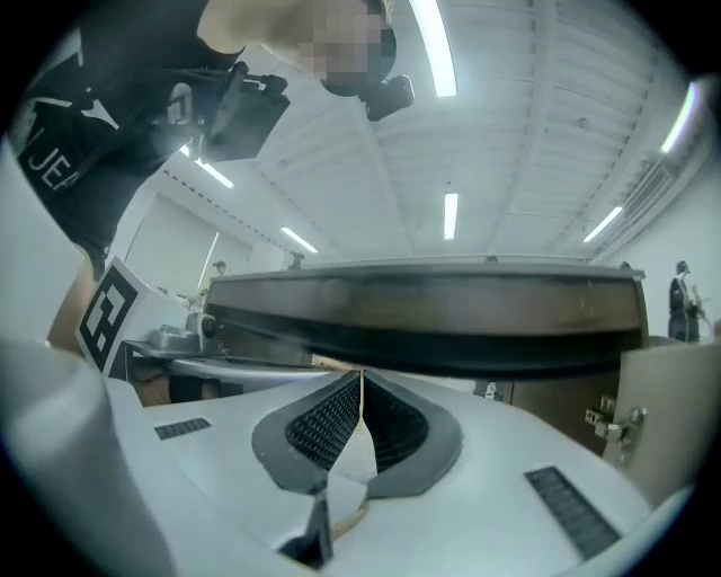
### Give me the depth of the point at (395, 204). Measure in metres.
~2.693 metres

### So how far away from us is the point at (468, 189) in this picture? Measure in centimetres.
~221.2 centimetres

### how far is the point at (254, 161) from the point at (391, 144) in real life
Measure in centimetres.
~209.8 centimetres

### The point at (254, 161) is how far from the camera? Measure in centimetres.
~204.8 centimetres

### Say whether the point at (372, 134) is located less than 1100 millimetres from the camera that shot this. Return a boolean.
false

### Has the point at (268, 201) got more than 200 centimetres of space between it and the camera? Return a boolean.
true

